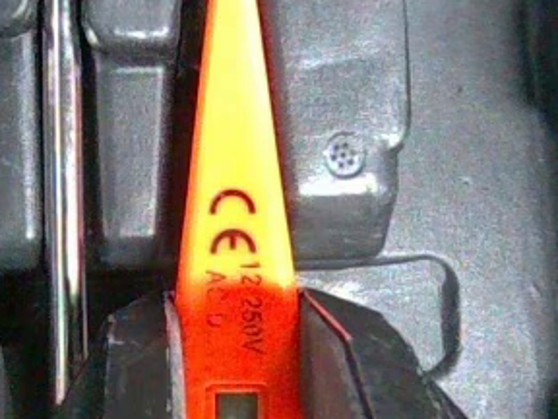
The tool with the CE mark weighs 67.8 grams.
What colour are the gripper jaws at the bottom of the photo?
Black
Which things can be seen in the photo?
An orange and yellow tapered tool with printed markings, two dark gripper jaws, a shiny metal rod and a grey moulded plastic surface are in view.
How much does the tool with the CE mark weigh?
It weighs 67.8 grams.
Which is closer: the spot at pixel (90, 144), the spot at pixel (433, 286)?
the spot at pixel (90, 144)
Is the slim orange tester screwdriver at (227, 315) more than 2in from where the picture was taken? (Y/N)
Y
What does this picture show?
A close-up shows a bright orange and yellow tapered tool marked with a CE symbol and a voltage range, between dark gripper jaws and above a grey moulded plastic surface.
